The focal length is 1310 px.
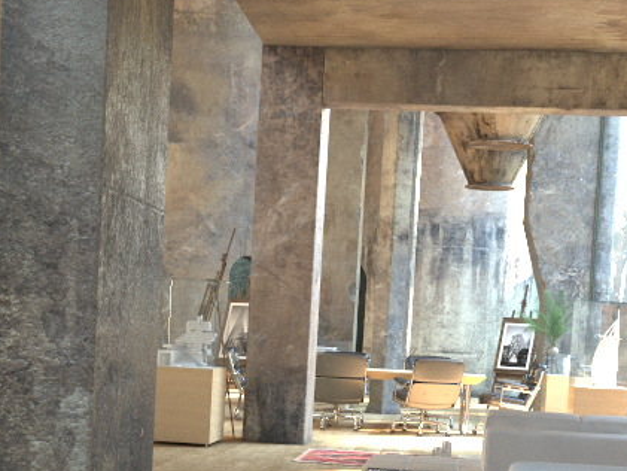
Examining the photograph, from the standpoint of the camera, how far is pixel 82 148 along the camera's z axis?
5208 millimetres

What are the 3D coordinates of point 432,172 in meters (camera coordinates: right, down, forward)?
(2.33, -1.20, 26.23)

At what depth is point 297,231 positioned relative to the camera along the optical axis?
12.9 m

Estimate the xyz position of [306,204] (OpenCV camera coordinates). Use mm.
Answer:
(-76, -283, 12880)

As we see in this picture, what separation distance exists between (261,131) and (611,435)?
6.52 metres

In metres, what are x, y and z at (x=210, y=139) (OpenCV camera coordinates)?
(-2.09, -1.91, 26.93)

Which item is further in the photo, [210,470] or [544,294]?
[544,294]

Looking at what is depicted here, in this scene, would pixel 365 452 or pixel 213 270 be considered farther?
pixel 213 270

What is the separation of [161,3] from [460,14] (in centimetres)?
577

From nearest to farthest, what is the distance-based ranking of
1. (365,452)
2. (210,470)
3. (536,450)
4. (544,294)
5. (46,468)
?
1. (46,468)
2. (536,450)
3. (210,470)
4. (365,452)
5. (544,294)

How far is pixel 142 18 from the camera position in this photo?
5.76 m

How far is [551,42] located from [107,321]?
26.0 feet

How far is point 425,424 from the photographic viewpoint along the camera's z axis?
15.0 metres

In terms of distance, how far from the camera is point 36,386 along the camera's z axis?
5.15 meters

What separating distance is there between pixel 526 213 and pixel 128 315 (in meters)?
14.2

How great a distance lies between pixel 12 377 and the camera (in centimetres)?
517

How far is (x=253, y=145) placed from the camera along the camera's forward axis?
89.7 feet

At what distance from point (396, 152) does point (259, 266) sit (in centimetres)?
645

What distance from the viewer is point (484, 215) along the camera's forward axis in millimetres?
26189

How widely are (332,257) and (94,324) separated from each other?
14.7 m

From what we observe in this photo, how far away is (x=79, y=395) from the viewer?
202 inches

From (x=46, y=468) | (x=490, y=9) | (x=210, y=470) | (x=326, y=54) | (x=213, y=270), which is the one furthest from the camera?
(x=213, y=270)

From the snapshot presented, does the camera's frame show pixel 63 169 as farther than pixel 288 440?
No
